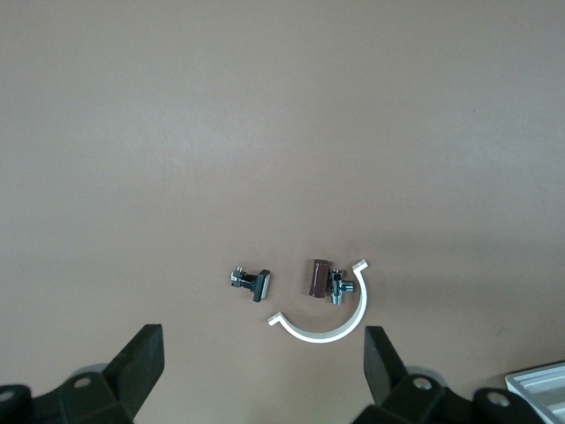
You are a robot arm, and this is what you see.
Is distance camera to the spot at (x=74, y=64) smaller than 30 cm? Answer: No.
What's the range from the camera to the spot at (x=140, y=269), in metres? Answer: ~0.616 m.
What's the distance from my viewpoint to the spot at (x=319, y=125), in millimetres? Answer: ~573 mm.
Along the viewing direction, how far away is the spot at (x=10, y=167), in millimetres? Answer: ~608 mm.
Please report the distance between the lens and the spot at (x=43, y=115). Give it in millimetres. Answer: ~595 mm.
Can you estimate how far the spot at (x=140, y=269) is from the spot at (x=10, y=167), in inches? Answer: ~11.7 in.
